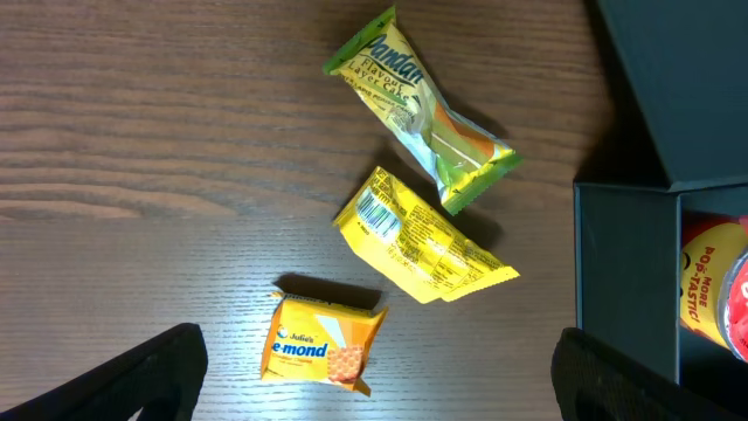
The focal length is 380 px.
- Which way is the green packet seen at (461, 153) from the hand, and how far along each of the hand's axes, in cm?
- right: 4.8 centimetres, up: 0.6 centimetres, forward: 13.7 centimetres
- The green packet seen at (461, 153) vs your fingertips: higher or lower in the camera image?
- higher
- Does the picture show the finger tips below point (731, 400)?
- no
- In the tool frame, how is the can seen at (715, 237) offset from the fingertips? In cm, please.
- right: 17.3 centimetres, down: 2.4 centimetres, forward: 9.6 centimetres
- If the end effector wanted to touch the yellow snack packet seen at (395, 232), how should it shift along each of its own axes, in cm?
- right: 1.1 centimetres, down: 3.6 centimetres, forward: 12.3 centimetres
